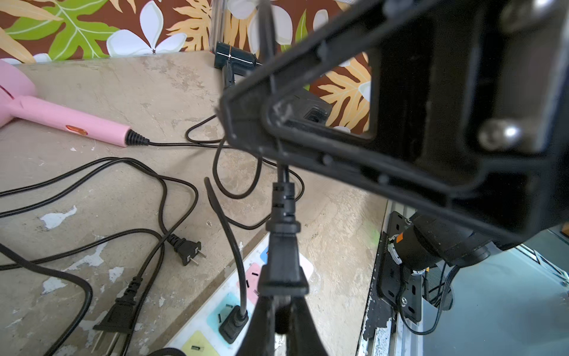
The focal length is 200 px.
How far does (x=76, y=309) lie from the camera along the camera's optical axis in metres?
0.193

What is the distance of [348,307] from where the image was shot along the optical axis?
0.942ft

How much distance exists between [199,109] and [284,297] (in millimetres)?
469

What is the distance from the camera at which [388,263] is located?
0.352 m

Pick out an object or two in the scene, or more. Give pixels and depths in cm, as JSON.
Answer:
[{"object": "white power strip", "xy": [215, 308], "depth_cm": 20.7}]

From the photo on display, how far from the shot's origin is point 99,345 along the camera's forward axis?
0.603 ft

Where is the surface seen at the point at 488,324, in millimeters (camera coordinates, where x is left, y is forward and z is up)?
(-364, 351, -247)

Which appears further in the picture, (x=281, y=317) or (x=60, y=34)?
(x=60, y=34)

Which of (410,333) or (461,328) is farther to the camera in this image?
(461,328)

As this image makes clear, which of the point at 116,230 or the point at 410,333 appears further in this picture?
the point at 410,333

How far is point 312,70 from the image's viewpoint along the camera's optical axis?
5.0cm

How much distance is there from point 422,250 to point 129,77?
66.8cm

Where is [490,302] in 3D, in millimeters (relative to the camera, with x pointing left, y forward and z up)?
(-402, 385, -231)

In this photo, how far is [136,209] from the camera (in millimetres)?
272

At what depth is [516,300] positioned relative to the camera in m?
0.412

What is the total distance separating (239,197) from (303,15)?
0.517m

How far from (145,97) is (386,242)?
0.567 metres

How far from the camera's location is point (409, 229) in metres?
0.346
